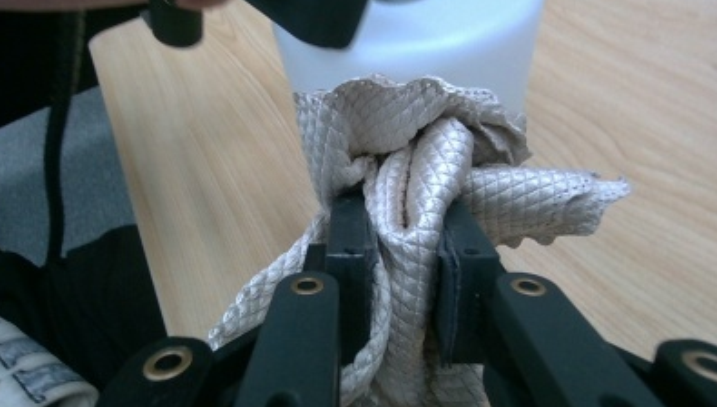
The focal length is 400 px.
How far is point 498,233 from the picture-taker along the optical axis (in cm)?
10.2

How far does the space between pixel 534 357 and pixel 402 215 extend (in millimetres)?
41

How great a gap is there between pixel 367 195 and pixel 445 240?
2.2 centimetres

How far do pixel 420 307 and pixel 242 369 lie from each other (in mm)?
36

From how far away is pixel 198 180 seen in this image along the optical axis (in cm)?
25.8

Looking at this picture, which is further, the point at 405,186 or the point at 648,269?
the point at 648,269

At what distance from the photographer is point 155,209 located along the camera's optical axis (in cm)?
24.7

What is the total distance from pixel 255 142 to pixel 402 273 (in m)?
0.216

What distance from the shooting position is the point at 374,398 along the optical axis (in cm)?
8.9

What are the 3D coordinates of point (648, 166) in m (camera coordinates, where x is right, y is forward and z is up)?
(0.156, 0.210, 0.020)

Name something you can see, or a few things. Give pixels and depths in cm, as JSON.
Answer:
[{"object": "quilted beige cloth", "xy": [412, 173], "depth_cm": 9.2}]

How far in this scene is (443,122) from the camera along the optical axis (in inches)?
3.65

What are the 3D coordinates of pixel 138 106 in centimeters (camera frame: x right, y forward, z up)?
(-18.3, 32.6, 8.1)

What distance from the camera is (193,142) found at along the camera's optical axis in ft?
0.930

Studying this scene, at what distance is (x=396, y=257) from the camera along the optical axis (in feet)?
0.267

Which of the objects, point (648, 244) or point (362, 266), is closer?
point (362, 266)

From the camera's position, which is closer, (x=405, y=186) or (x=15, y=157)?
(x=405, y=186)

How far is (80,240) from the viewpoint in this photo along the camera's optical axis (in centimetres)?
105.6
